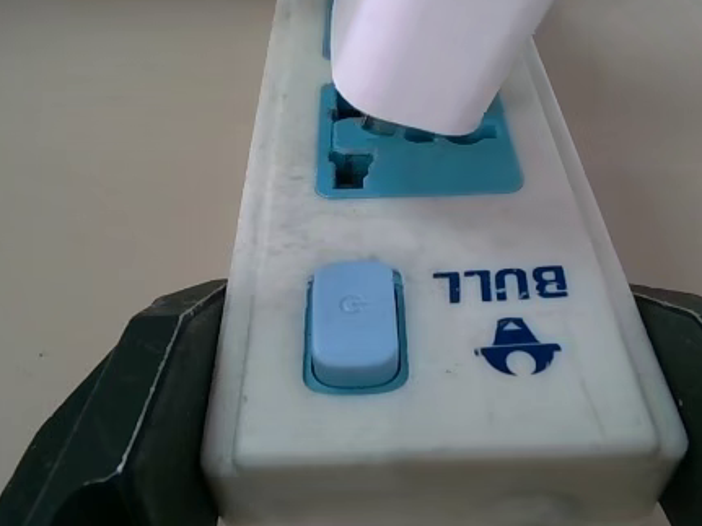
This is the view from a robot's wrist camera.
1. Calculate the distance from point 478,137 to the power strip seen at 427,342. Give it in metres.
0.042 metres
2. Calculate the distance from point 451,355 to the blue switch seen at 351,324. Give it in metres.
0.013 metres
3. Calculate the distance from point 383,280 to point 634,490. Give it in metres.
0.038 metres
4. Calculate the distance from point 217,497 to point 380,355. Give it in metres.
0.024 metres
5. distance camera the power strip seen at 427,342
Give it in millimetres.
80 millimetres
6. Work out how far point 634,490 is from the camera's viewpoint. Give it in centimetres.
7.4 centimetres
